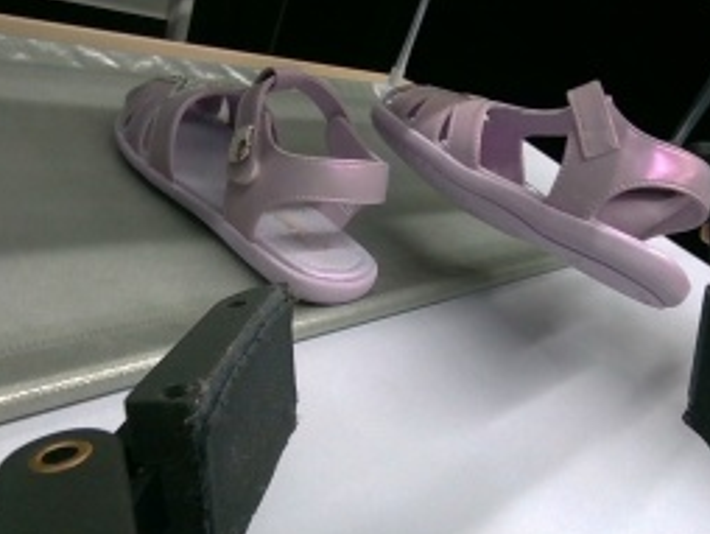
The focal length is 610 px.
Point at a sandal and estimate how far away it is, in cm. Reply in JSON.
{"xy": [275, 197], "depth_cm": 23.9}
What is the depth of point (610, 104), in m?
0.242
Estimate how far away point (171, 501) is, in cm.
6.7
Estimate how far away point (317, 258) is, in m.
0.261
